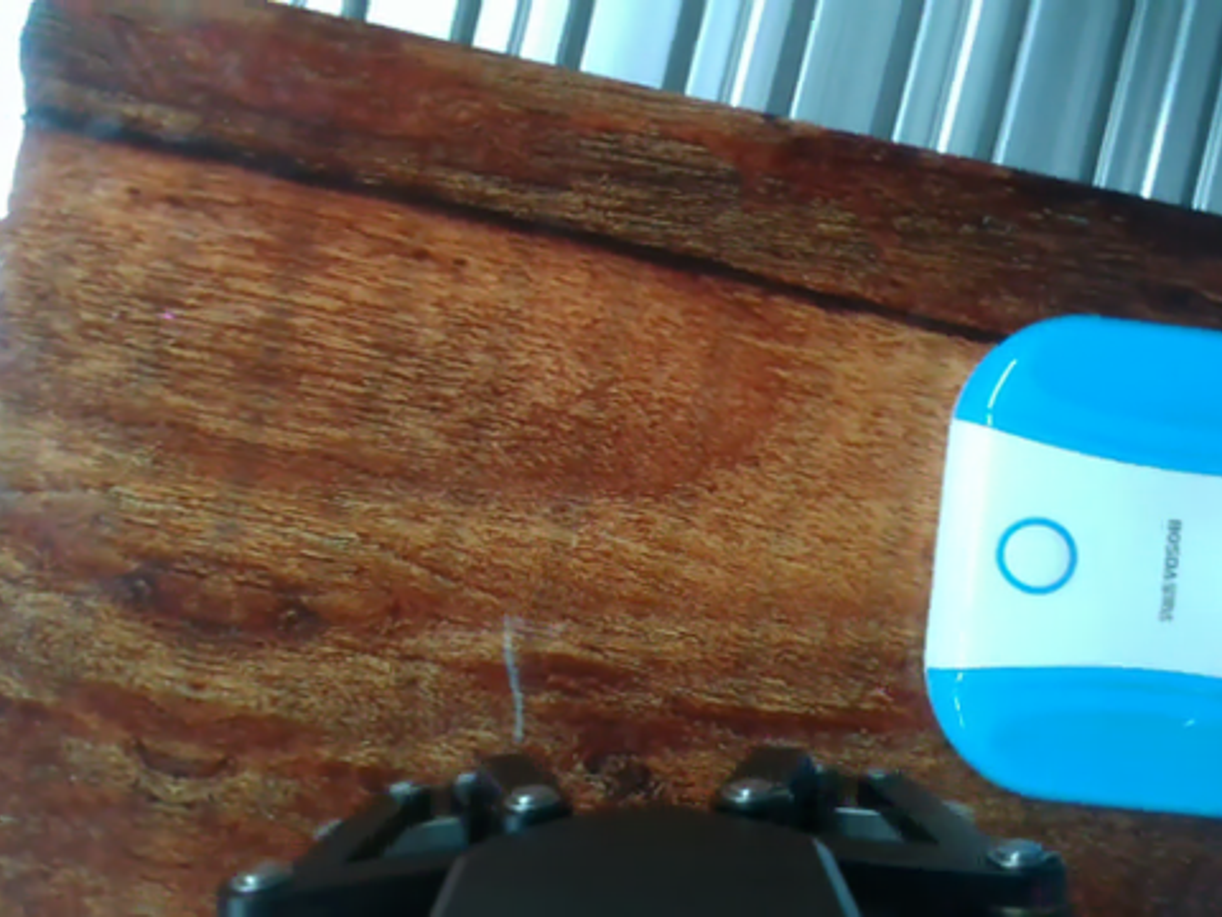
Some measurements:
[request] Give me the range from the camera to the button. Answer in a sentence.
[reply] The depth is 40.2 cm.
[request] Not the length, the width: how wide is the button? Tell me briefly.
[reply] Probably around 2.6 cm.
